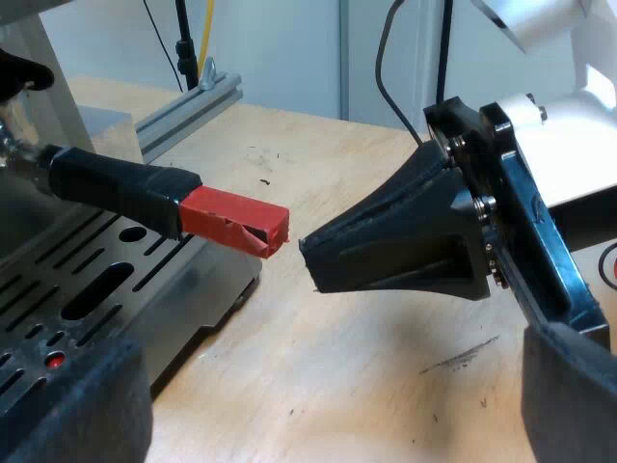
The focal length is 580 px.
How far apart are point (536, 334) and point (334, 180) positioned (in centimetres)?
47.2

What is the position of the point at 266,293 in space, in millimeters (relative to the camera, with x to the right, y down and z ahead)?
(-38, 36, 442)

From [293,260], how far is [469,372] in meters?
0.167

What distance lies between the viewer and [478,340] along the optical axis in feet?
1.303

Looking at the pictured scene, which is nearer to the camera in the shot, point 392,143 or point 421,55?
point 392,143

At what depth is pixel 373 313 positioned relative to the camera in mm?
421

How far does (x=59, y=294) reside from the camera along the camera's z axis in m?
0.359

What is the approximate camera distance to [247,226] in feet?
0.811

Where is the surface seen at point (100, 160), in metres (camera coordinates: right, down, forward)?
(-0.106, -0.042, 0.288)

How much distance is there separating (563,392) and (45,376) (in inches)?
10.99

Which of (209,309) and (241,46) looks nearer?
(209,309)

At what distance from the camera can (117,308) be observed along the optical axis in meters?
0.350

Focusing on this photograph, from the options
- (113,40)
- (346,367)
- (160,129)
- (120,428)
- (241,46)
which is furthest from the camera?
(241,46)

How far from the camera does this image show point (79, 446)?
0.090 m

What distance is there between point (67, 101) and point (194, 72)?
0.753m

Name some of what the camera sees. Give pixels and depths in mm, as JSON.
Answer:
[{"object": "pale wooden table", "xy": [386, 385], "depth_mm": 368}, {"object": "pale wall", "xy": [289, 48], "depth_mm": 1486}, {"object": "slotted drip tray", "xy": [87, 289], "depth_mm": 365}, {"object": "espresso machine", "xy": [29, 223], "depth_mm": 401}, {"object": "aluminium rail", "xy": [193, 101], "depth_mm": 680}]

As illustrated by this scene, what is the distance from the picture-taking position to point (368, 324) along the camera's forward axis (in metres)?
0.412

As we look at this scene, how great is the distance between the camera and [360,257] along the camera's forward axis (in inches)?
9.32
